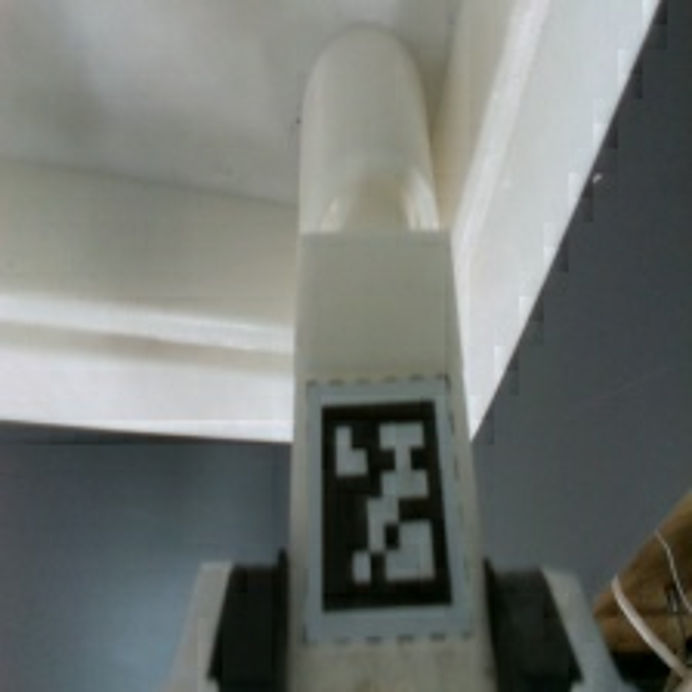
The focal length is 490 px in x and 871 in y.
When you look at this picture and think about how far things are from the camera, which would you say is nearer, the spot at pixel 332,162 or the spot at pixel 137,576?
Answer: the spot at pixel 332,162
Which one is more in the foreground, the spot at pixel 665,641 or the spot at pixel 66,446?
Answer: the spot at pixel 66,446
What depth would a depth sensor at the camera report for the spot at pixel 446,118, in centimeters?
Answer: 12.3 centimetres
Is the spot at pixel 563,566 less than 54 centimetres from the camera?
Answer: yes
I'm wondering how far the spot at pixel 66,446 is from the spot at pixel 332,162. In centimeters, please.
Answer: 14.9 centimetres
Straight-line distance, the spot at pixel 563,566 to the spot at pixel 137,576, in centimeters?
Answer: 23.3 centimetres
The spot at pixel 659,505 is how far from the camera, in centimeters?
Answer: 25.1 centimetres
